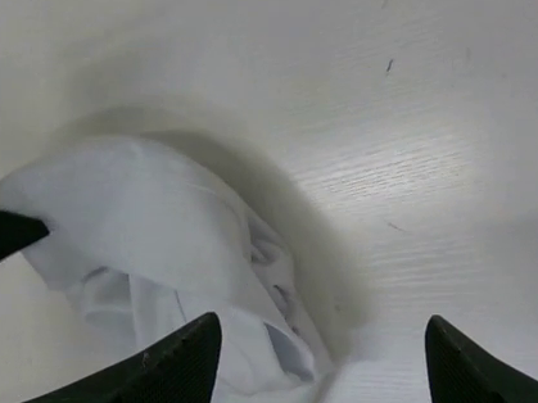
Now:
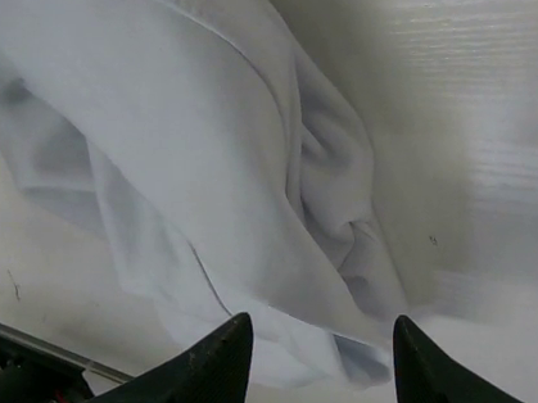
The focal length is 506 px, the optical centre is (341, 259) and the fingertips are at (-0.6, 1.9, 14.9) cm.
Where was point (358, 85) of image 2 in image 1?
[284, 221]
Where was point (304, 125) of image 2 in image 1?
[256, 243]
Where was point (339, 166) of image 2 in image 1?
[272, 261]
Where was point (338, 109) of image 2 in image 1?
[270, 236]
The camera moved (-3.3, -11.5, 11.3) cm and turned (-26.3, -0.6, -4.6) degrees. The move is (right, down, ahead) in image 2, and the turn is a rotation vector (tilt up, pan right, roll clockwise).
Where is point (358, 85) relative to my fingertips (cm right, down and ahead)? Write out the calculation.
Match in image 1: (284, 221)
Lens distortion: small
Without the rotation = (284, 221) rotated by (26.3, 0.6, 4.6) degrees = (295, -45)
Disparity in y = -45 - 85 = -130 px
Pixels from centre = -45 - 259 = -304 px
Depth = (focal length * move down - pixels from centre * move ahead) / disparity = (506 * (-11.5) - (-304) * 11.3) / (-130) = (-5819 - (-3435.2)) / (-130) = -2383.8 / (-130) = 18.3 cm
Right of the camera = (x - centre x) * depth / focal length = (358 - 341) * 18.3 / 506 = 0.6 cm
Down from the camera = (y - centre y) * depth / focal length = (85 - 259) * 18.3 / 506 = -6.3 cm
From the fingertips = (right, down, depth) - fingertips = (0.6, -6.3, 18.3) - (-0.6, 1.9, 14.9) = (1.2, -8.2, 3.4) cm
Is that point where the fingertips would close? no
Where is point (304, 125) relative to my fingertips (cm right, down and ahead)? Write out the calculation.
Match in image 1: (256, 243)
Lens distortion: small
Without the rotation = (256, 243) rotated by (26.3, 0.6, 4.6) degrees = (262, -19)
Disparity in y = -19 - 125 = -144 px
Pixels from centre = -19 - 259 = -278 px
Depth = (focal length * move down - pixels from centre * move ahead) / disparity = (506 * (-11.5) - (-278) * 11.3) / (-144) = (-5819 - (-3141.4)) / (-144) = -2677.6 / (-144) = 18.6 cm
Right of the camera = (x - centre x) * depth / focal length = (304 - 341) * 18.6 / 506 = -1.4 cm
Down from the camera = (y - centre y) * depth / focal length = (125 - 259) * 18.6 / 506 = -4.9 cm
From the fingertips = (right, down, depth) - fingertips = (-1.4, -4.9, 18.6) - (-0.6, 1.9, 14.9) = (-0.8, -6.8, 3.7) cm
Is that point where the fingertips would close? no
